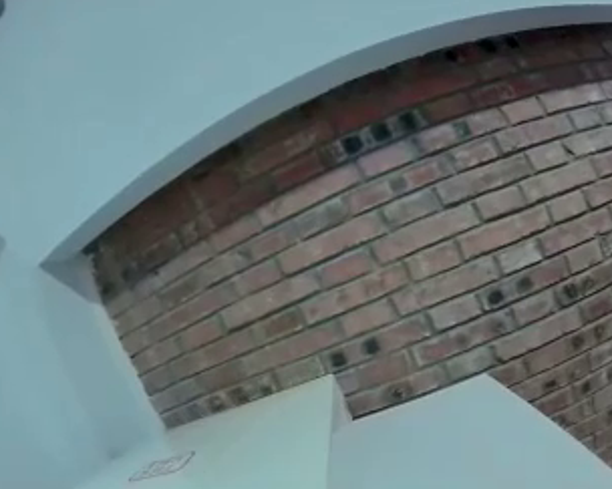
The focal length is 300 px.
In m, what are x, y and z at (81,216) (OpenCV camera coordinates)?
(-0.567, -0.112, 0.688)

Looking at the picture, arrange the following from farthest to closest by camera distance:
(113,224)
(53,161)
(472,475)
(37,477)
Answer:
(113,224) > (53,161) > (37,477) > (472,475)

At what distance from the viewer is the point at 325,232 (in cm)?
81.8

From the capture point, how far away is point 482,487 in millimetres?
350

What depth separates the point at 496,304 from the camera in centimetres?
77.0

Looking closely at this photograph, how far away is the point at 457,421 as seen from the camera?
56.0cm

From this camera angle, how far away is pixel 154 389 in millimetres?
786

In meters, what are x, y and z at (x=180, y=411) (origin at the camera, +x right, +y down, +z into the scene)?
(-0.377, 0.493, 0.768)

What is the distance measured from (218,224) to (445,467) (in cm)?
77.7

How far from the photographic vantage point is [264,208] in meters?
0.837

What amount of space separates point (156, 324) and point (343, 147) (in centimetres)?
72.3

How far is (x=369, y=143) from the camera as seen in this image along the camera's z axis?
0.849 meters

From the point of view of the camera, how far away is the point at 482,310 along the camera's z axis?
0.769 m

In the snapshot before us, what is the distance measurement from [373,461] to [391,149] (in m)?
0.753

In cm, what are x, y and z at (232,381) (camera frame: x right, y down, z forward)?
(-19.9, 37.5, 77.0)

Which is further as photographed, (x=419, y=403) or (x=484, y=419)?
(x=419, y=403)

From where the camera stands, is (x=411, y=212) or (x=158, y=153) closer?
(x=158, y=153)

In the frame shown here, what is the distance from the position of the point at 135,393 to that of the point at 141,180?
2.080 feet

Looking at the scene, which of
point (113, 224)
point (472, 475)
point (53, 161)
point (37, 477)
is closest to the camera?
point (472, 475)

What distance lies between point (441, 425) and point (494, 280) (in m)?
0.407

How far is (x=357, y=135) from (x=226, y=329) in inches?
24.63

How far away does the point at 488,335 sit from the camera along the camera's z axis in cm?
75.8

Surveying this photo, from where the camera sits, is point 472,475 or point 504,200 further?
point 504,200
